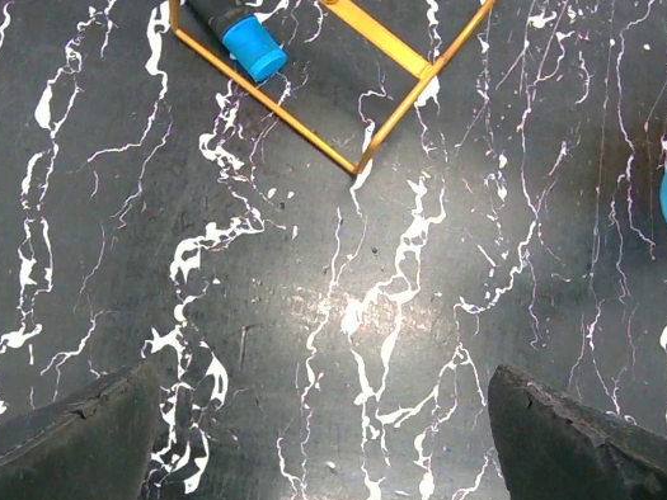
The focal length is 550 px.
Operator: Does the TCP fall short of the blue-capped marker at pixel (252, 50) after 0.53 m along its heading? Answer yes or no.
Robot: no
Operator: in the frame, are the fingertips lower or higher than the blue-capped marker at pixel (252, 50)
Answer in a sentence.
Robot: The fingertips are lower in the frame.
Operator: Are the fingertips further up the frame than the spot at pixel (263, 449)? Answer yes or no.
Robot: Yes.
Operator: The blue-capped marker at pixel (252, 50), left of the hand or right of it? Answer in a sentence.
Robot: To line up with the blue-capped marker at pixel (252, 50), the gripper must shift left.
